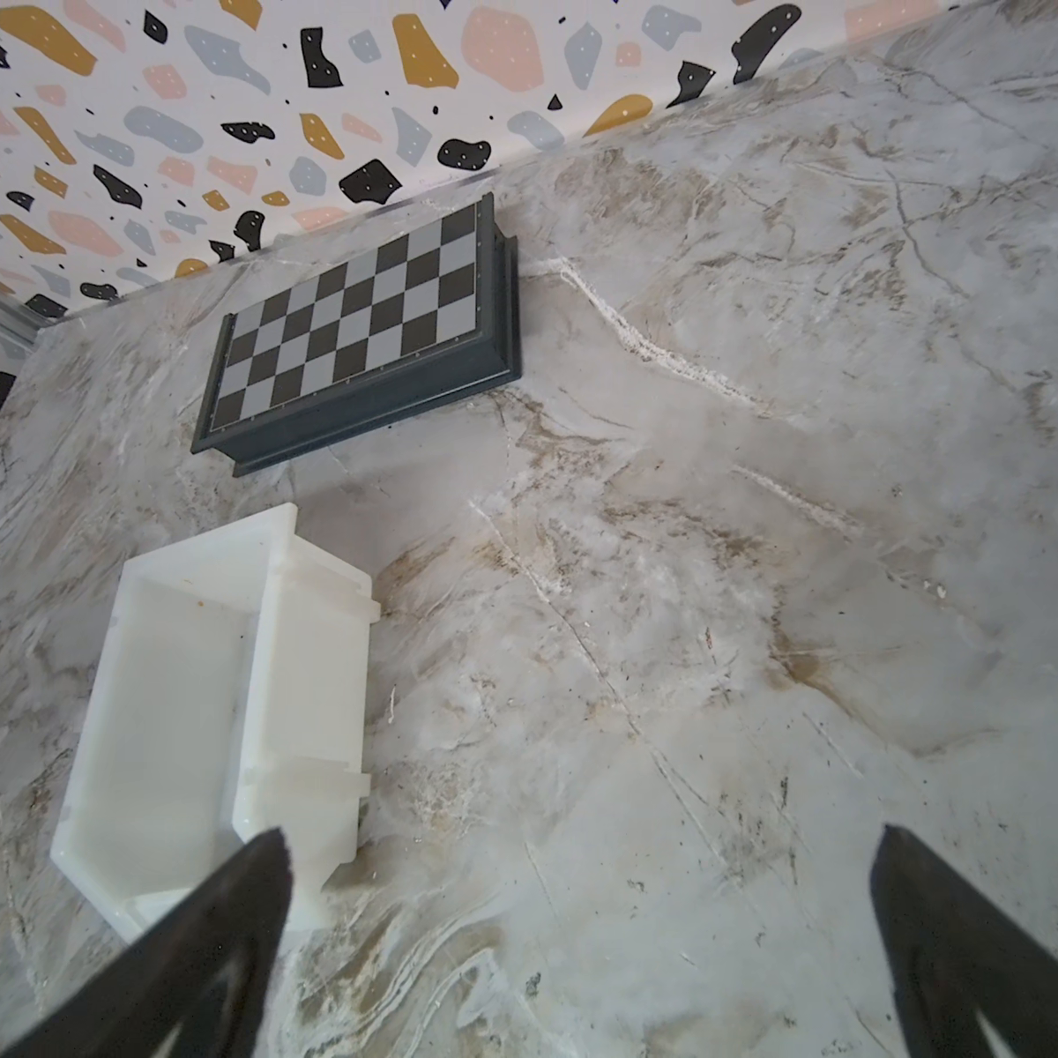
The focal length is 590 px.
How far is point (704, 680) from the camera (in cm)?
26.9
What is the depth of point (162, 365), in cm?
56.5
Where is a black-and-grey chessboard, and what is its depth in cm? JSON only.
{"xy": [392, 336], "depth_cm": 38.9}
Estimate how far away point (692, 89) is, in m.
0.448
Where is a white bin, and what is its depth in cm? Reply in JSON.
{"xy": [227, 699], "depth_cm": 36.2}
